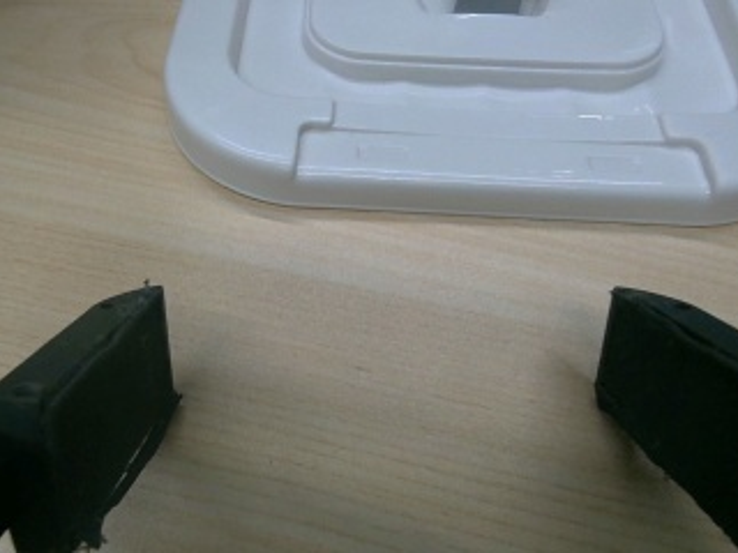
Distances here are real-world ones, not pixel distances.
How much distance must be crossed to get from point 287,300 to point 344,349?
0.055ft

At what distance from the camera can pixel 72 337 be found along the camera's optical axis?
2.58 inches

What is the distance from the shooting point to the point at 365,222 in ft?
0.392

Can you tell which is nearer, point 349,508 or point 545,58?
point 349,508

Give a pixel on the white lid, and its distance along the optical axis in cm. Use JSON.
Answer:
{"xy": [494, 104], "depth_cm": 13.2}

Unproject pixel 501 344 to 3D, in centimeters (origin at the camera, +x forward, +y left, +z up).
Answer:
(10.6, -2.7, -1.4)

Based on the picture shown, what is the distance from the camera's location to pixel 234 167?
0.114m

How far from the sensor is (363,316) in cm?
10.8

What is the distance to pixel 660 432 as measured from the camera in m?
0.074

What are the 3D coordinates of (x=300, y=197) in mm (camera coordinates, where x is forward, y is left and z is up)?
(116, 16, 19)

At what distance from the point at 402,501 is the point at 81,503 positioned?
54 mm

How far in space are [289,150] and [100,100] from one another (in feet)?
0.213

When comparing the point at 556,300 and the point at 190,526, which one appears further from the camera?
the point at 556,300

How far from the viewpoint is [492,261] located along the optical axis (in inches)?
4.57

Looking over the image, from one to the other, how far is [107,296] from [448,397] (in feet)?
0.251

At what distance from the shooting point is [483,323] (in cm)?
10.8

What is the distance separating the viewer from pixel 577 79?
0.133m

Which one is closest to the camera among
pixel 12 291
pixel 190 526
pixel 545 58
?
pixel 190 526
